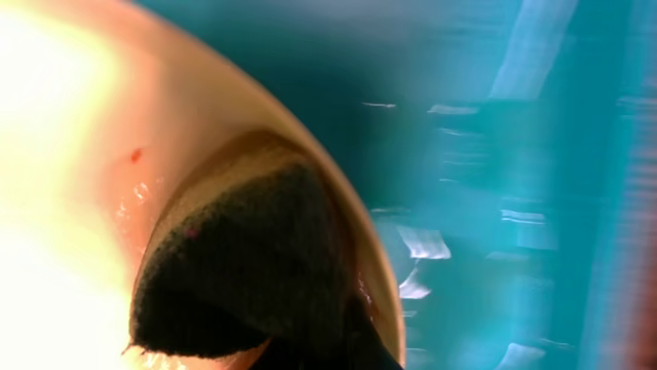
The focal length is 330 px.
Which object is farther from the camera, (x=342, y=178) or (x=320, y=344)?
(x=342, y=178)

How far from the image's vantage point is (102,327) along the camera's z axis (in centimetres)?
9.6

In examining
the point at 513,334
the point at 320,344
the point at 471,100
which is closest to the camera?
the point at 320,344

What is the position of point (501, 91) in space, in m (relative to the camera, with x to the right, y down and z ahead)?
(0.048, -0.025, 0.089)

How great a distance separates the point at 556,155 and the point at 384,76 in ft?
0.189

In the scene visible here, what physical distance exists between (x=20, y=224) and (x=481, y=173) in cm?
12.3

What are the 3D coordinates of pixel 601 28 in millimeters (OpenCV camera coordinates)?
(72, -41, 87)

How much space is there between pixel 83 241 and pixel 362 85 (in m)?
0.084

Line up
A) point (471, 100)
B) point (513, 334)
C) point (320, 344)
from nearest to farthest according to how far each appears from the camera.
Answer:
point (320, 344), point (471, 100), point (513, 334)

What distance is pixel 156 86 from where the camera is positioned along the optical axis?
79 mm

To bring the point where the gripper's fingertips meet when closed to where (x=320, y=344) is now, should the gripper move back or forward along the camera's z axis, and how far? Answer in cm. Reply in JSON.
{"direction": "back", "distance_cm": 2.7}

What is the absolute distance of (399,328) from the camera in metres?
0.109

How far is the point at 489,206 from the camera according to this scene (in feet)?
0.323

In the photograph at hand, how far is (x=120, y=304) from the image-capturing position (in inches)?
3.70

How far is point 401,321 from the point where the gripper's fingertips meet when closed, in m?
0.030

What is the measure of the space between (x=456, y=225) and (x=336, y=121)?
0.158 ft

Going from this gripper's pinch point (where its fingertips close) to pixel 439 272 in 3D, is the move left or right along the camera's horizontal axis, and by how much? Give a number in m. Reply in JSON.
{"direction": "right", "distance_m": 0.036}

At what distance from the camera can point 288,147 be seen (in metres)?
0.085

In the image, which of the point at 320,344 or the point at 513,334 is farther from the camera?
the point at 513,334

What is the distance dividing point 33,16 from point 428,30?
0.298 feet

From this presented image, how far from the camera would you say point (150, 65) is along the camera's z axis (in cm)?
7.6

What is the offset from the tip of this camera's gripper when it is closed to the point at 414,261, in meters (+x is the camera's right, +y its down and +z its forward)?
(0.027, -0.011, 0.007)

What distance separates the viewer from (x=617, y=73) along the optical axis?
91 mm

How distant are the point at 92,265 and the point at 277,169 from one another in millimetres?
61

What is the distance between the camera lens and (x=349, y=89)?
0.279 ft

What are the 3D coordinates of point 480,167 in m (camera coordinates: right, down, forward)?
(0.044, -0.005, 0.094)

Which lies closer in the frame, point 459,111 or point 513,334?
point 459,111
